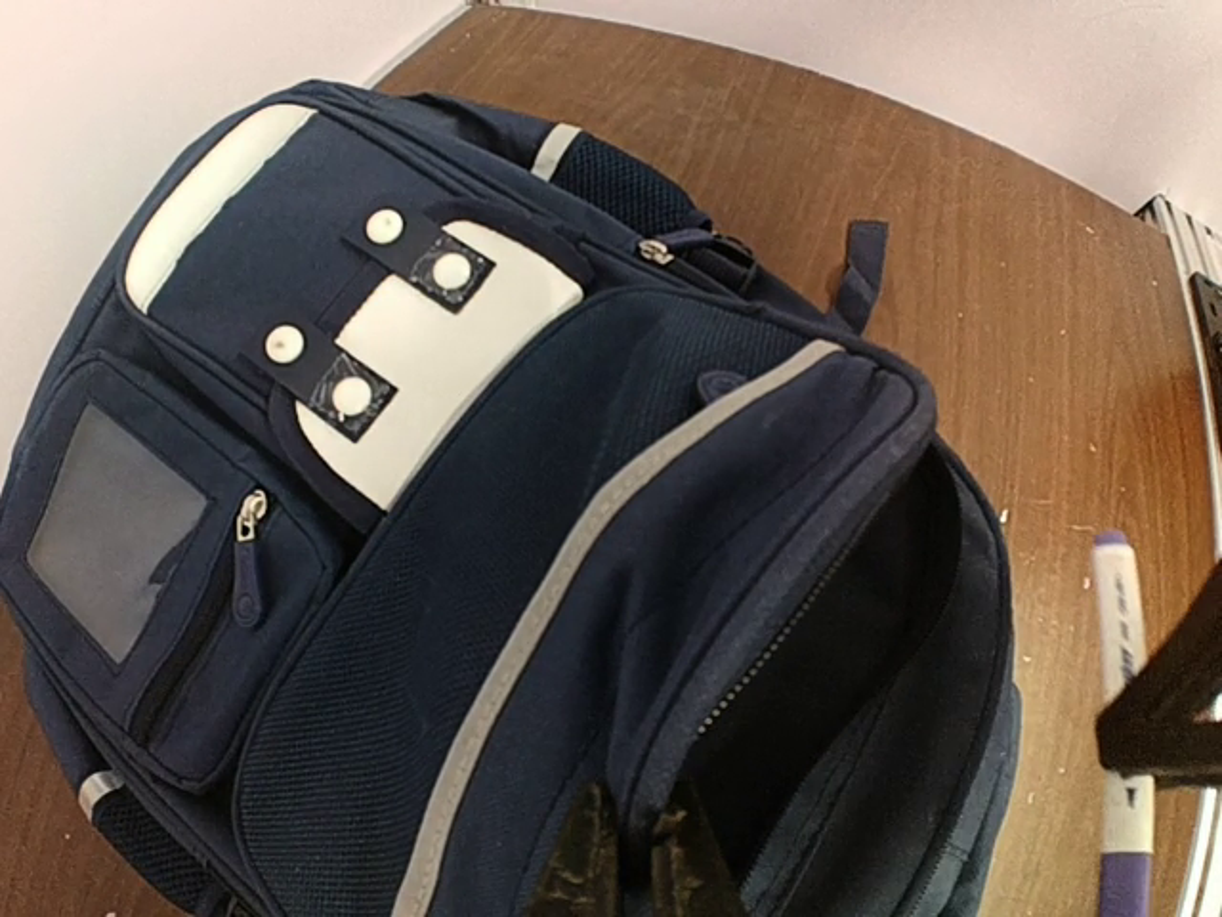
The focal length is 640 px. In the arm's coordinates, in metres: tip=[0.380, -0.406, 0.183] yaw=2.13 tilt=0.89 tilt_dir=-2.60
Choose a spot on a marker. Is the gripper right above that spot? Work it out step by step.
Marker: pixel (1121, 625)
Where the gripper would land: (634, 809)
Error right in the picture ~ 0.129 m
Error up in the picture ~ 0.030 m
Picture right, in the arm's axes = (cos(yaw), sin(yaw)) = (cos(2.13), sin(2.13)) = (-0.531, 0.848)
Picture up, in the arm's axes = (-sin(yaw), cos(yaw)) = (-0.848, -0.531)
Move = error right * picture right + error up * picture up = 0.129 * (-0.531, 0.848) + 0.030 * (-0.848, -0.531) = (-0.094, 0.093) m
New position = tip + move = (0.380, -0.406) + (-0.094, 0.093) = (0.286, -0.313) m
Length of the move = sqrt((-0.094)**2 + 0.093**2) = 0.132 m
Lined up (within 0.02 m)? 0.132 >= 0.02, so no
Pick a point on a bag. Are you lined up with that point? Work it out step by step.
Bag: pixel (455, 516)
Where the gripper would land: (634, 809)
Error right in the picture ~ -0.055 m
Error up in the picture ~ 0.083 m
Picture right, in the arm's axes = (cos(yaw), sin(yaw)) = (cos(2.13), sin(2.13)) = (-0.531, 0.848)
Picture up, in the arm's axes = (-sin(yaw), cos(yaw)) = (-0.848, -0.531)
Move = error right * picture right + error up * picture up = -0.055 * (-0.531, 0.848) + 0.083 * (-0.848, -0.531) = (-0.041, -0.091) m
New position = tip + move = (0.380, -0.406) + (-0.041, -0.091) = (0.339, -0.497) m
Length of the move = sqrt((-0.041)**2 + (-0.091)**2) = 0.100 m
Lined up (within 0.02 m)? 0.100 >= 0.02, so no
